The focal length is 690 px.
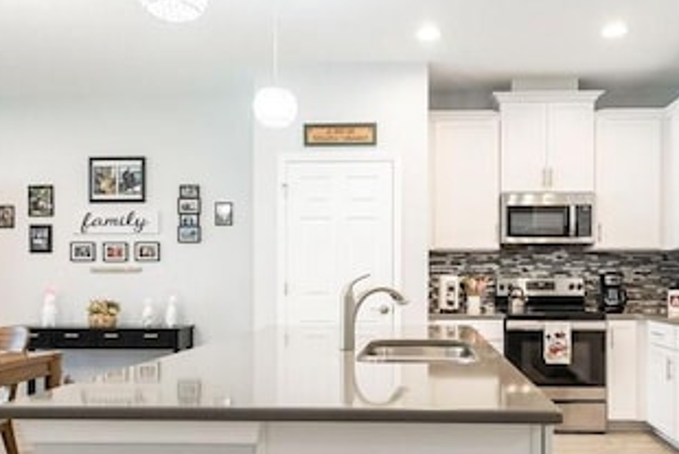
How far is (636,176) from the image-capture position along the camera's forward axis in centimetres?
521

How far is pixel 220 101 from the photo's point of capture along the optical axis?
6173 mm

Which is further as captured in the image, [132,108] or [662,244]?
[132,108]

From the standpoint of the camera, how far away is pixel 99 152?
20.5 ft

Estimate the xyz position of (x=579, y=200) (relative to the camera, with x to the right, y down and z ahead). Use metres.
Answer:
(1.81, -0.19, 5.14)

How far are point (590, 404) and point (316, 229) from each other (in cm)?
233

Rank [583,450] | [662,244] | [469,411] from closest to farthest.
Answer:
1. [469,411]
2. [583,450]
3. [662,244]

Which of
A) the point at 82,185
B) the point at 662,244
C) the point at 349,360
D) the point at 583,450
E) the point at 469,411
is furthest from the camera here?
the point at 82,185

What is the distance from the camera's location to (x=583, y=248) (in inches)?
214

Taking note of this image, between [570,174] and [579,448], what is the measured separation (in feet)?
6.71

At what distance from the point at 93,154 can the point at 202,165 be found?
0.96 meters

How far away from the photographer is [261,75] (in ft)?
17.5

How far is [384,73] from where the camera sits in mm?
5073

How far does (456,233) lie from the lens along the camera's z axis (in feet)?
17.3

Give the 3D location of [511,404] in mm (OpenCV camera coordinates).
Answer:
(333, 342, 1290)

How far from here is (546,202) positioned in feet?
16.8

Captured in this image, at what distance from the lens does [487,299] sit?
5422mm

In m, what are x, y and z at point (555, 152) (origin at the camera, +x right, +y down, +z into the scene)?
(1.64, -0.55, 5.22)

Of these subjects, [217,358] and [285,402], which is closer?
[285,402]

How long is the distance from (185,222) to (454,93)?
253 centimetres

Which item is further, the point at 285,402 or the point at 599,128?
the point at 599,128

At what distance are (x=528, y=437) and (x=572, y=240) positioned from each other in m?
4.08

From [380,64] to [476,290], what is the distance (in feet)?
6.07
